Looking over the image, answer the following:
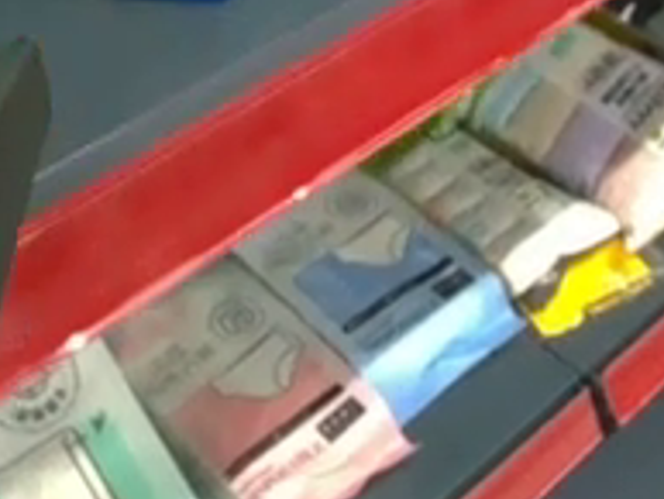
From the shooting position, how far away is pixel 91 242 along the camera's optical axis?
326mm

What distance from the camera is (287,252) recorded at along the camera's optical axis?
2.615ft

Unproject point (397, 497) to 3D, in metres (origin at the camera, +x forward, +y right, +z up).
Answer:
(0.719, 0.040, -0.151)

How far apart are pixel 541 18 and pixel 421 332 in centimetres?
36.9

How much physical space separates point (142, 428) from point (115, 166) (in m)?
0.364

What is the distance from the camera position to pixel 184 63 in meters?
0.342

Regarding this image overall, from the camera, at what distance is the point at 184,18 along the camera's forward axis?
1.174 feet

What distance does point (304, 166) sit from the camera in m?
0.361

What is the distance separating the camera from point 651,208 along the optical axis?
0.802 meters

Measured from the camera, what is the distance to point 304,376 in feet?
2.395

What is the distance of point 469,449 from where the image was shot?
738mm

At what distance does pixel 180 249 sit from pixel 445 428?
433 mm

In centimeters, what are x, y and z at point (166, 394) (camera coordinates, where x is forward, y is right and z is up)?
(73.7, -10.4, -8.9)

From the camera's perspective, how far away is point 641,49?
2.792ft

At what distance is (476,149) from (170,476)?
1.147ft

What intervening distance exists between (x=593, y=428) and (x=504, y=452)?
0.076 m

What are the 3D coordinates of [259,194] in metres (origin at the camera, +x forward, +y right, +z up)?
(0.354, -0.023, 0.018)

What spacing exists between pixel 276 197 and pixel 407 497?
15.87 inches
